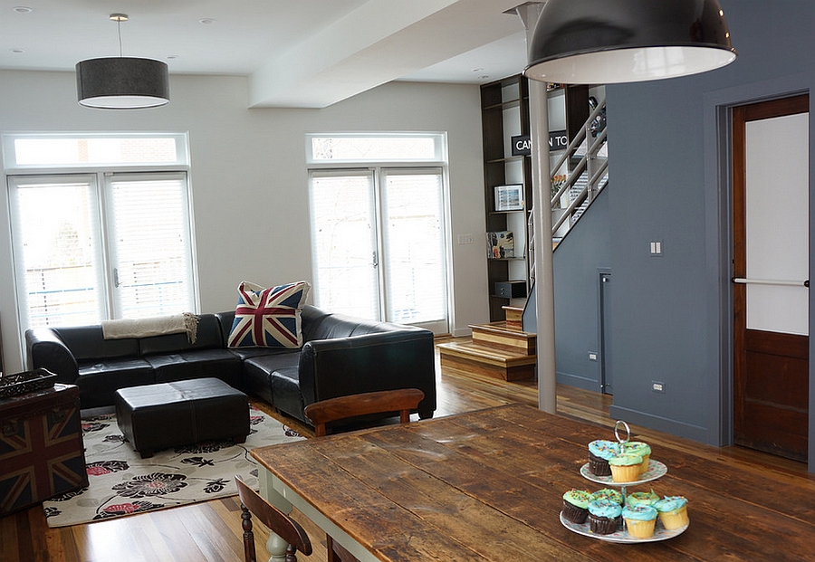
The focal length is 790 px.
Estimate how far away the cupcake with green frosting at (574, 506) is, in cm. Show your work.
Opposite edges: (576, 489), (576, 523)
True size ≈ 7.9 cm
Size in the image = 523 - 489 = 34 px
Distance = focal length × true size / size in the image = 790 × 7.9 / 34 = 183.6 cm
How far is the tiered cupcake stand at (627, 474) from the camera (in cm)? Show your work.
Opposite edges: (559, 516), (689, 517)
True size ≈ 29.4 cm
Size in the image = √((689 - 559)² + (517 - 516)²) = 130 px
Distance = focal length × true size / size in the image = 790 × 29.4 / 130 = 178.7 cm
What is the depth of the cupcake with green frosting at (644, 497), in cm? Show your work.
Opposite edges: (625, 499), (659, 497)
True size ≈ 7.6 cm
Size in the image = √((659 - 625)² + (499 - 497)²) = 34 px
Distance = focal length × true size / size in the image = 790 × 7.6 / 34 = 176.6 cm
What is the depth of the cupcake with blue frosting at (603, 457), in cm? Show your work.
Opposite edges: (603, 439), (603, 476)
True size ≈ 9.1 cm
Size in the image = 476 - 439 = 37 px
Distance = focal length × true size / size in the image = 790 × 9.1 / 37 = 194.3 cm
